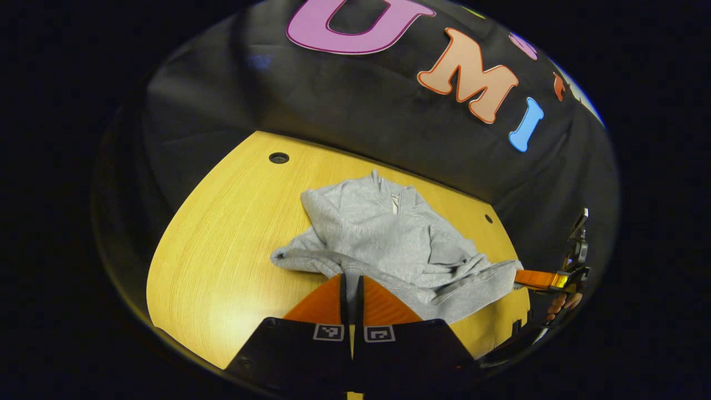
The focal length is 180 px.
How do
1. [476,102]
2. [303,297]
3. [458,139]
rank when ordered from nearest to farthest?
[303,297]
[476,102]
[458,139]

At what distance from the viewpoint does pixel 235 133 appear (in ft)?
1.319

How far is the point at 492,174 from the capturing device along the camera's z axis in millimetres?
574

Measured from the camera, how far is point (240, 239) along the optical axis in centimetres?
24.7

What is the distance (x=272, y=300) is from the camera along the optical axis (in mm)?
201

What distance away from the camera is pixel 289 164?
16.63 inches

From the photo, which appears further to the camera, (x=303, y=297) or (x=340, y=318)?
(x=303, y=297)

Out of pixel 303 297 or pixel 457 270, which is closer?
pixel 303 297

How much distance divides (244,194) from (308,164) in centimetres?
19.6

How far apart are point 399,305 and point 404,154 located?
0.497 metres

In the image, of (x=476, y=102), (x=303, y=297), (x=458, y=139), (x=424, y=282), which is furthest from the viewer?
(x=458, y=139)

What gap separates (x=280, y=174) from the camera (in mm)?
390

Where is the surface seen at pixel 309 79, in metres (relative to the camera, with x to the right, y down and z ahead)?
(-0.110, -0.328, 0.312)

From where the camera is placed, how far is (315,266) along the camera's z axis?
17.8cm

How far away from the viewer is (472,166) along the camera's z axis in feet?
1.745

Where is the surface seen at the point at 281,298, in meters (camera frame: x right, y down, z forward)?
(-0.109, 0.159, 0.208)

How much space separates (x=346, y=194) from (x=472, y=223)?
48.5cm

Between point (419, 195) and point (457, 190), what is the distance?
1.134 ft

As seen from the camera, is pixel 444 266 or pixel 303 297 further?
pixel 444 266

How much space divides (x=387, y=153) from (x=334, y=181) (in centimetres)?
20.0

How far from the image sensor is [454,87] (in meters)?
0.315

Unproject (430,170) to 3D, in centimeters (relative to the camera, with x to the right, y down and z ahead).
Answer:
(25.2, -12.3, 55.7)

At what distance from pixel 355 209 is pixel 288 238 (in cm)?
15.0
